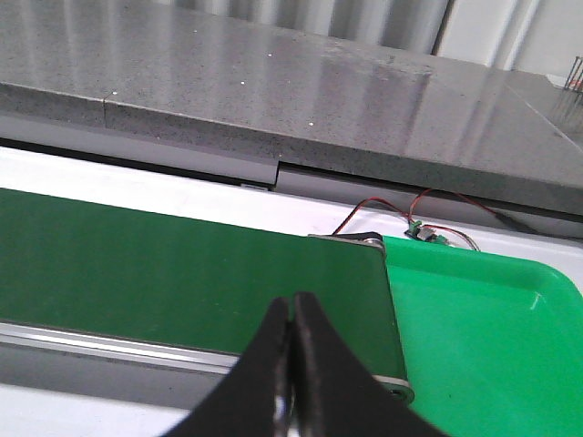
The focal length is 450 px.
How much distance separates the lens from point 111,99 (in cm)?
57.3

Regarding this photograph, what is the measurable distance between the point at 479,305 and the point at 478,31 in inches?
32.89

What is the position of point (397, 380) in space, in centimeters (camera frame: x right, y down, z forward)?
(7.7, 12.1, 31.7)

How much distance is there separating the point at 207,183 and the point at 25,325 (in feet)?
1.116

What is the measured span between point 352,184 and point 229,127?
0.187 meters

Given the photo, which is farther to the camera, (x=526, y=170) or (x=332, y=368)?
(x=526, y=170)

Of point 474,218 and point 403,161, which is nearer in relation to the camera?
point 403,161

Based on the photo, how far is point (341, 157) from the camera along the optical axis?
0.586 m

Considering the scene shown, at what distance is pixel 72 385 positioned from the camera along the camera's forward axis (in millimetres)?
341

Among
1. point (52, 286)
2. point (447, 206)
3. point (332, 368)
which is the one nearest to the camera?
point (332, 368)

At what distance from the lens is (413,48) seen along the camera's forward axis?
1.130 meters

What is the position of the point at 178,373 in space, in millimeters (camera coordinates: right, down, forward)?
(-79, 119, 324)

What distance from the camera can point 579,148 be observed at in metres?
0.713

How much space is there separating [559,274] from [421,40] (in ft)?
2.560

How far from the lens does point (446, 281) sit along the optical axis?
522 mm

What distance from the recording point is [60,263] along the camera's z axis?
1.171 feet

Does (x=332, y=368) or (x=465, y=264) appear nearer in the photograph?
(x=332, y=368)

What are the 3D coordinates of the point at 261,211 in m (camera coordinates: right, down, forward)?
(-0.035, 0.005, 0.587)

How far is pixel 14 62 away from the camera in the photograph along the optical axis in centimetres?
62.1

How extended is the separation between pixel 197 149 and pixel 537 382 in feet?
1.533

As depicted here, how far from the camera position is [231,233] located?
1.390ft

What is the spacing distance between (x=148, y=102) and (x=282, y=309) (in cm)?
53.8

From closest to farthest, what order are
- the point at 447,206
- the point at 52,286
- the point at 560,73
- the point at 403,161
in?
the point at 52,286, the point at 403,161, the point at 447,206, the point at 560,73
